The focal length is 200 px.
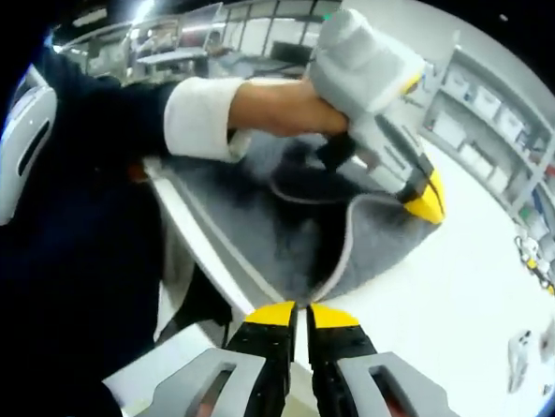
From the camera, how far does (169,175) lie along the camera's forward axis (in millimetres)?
218

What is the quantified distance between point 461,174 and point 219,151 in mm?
993

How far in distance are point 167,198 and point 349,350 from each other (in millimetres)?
214

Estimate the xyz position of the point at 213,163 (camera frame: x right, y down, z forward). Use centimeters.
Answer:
(-8.3, -5.8, 24.5)

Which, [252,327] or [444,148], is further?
[444,148]

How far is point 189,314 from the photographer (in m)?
0.256

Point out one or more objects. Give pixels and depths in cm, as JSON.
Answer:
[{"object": "grey towel", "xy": [274, 218], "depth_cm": 19.5}, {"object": "white table", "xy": [452, 289], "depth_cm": 16.8}]

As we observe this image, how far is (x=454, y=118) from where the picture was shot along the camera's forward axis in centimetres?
153.4

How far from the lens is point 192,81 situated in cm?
17.1

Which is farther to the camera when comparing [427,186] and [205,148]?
[205,148]

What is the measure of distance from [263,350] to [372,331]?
0.396ft

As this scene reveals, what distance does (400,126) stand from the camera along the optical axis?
0.153m

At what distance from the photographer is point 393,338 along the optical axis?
0.125 m

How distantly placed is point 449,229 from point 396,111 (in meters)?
0.262

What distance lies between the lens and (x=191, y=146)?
193mm

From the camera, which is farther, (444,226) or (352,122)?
(444,226)

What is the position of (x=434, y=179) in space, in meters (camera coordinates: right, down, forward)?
(0.154, -0.030, 0.149)

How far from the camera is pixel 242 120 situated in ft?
0.579
